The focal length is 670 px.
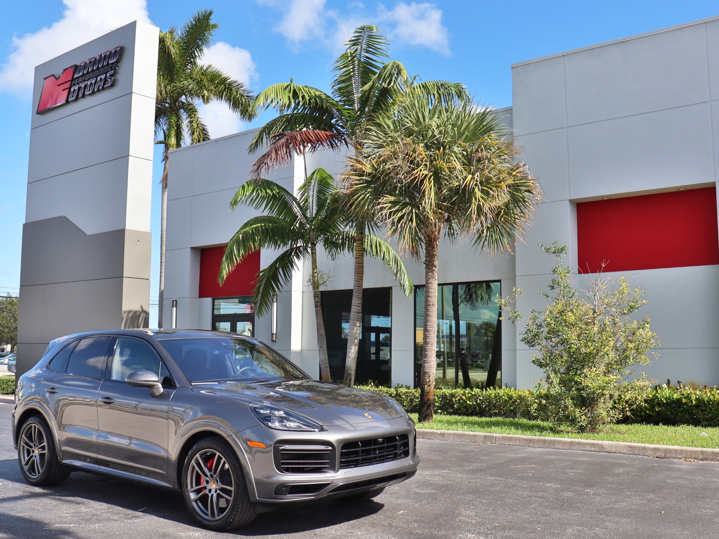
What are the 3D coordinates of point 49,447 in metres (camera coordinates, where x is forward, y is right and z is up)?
(6.62, -3.06, -1.76)

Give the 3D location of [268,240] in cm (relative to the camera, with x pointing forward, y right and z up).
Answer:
(1570, -214, 69)

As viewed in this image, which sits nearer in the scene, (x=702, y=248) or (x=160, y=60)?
(x=702, y=248)

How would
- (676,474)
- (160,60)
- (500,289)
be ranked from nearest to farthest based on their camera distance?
1. (676,474)
2. (500,289)
3. (160,60)

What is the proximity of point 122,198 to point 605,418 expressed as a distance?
1157cm

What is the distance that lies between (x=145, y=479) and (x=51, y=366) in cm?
219

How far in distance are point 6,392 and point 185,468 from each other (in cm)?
1874

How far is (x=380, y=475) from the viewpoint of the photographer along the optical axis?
5107mm

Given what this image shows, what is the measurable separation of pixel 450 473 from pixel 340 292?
11507 mm

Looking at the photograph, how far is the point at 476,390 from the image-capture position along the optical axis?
13.7 m

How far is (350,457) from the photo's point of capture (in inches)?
196

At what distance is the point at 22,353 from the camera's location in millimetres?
17352

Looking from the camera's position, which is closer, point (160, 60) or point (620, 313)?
point (620, 313)

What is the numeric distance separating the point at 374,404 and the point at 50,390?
3.41 meters

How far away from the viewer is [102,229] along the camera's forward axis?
16201 mm

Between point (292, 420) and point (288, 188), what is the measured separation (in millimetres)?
14786

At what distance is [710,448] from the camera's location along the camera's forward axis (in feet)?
28.5

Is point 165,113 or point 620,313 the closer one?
point 620,313

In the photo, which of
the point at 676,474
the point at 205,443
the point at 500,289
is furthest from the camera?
the point at 500,289

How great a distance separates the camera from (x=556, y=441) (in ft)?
32.0

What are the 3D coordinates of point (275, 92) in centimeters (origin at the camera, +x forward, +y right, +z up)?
(1412, -177, 376)

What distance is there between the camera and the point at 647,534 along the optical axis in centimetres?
500

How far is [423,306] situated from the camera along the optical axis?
674 inches
